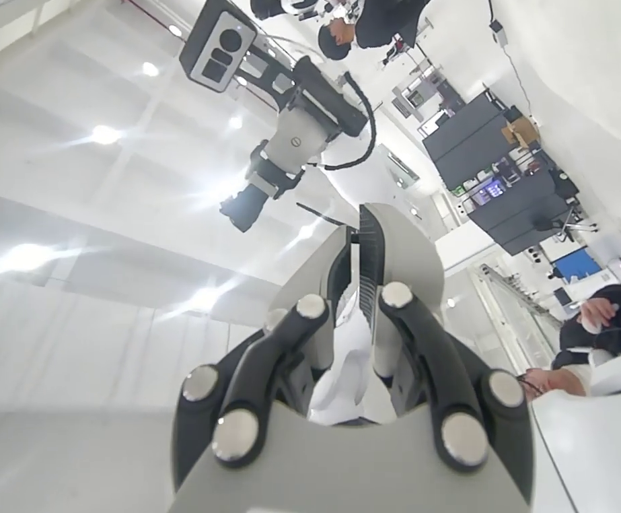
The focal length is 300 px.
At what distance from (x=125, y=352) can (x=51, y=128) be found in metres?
3.20

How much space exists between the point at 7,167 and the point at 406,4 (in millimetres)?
4970

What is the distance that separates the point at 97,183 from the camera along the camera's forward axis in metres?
4.58

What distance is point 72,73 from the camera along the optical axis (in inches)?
186.35

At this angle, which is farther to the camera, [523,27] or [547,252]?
[547,252]

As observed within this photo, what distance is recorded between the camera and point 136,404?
4212 millimetres

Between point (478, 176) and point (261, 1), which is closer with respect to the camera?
point (261, 1)

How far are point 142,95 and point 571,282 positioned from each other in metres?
7.76

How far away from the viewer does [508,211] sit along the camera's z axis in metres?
4.15

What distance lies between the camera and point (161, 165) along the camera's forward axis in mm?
4932

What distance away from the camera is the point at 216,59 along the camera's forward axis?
0.25 meters

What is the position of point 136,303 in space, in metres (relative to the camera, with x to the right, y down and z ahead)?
(-2.295, 0.582, 4.545)

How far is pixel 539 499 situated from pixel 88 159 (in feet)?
18.59

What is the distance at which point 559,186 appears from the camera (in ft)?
11.39

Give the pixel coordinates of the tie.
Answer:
(319, 213)

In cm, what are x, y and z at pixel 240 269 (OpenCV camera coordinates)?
(-105.3, 16.5, 501.0)

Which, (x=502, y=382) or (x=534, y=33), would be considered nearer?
(x=502, y=382)

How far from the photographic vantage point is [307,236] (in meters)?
5.67
